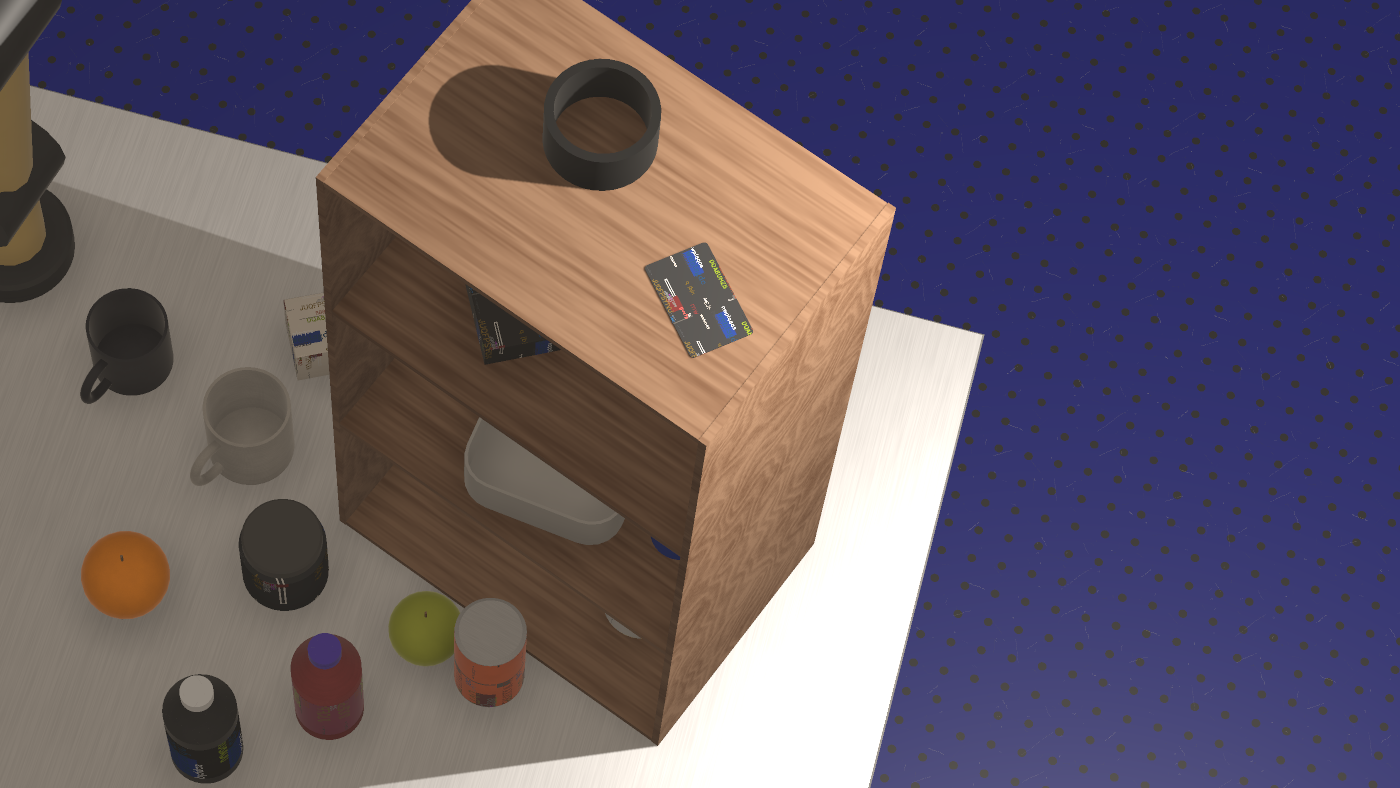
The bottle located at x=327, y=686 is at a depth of 334 cm.
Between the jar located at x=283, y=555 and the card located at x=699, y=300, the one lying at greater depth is the jar.
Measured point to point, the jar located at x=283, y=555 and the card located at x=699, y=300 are 71 cm apart.
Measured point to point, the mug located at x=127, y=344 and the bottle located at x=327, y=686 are 46 cm apart.
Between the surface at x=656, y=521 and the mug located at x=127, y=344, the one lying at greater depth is the mug located at x=127, y=344.
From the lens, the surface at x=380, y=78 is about 455 cm away.
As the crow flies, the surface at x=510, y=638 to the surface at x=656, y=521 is 37 cm.
